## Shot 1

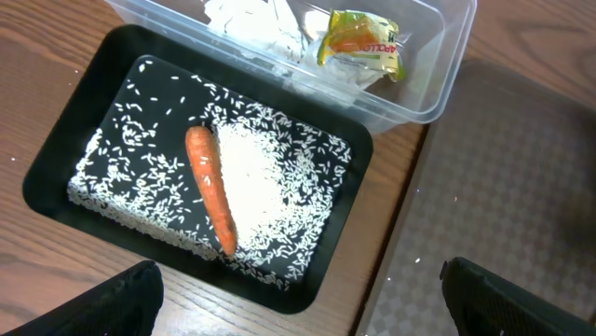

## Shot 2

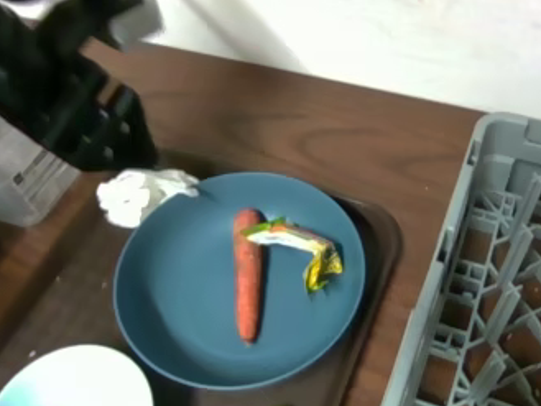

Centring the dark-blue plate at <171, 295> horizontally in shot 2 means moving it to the right.
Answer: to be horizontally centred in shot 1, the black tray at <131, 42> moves right.
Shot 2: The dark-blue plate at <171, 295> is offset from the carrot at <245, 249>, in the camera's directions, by 65 millimeters to the left, 40 millimeters down and 4 millimeters forward.
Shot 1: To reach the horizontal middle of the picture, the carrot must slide right.
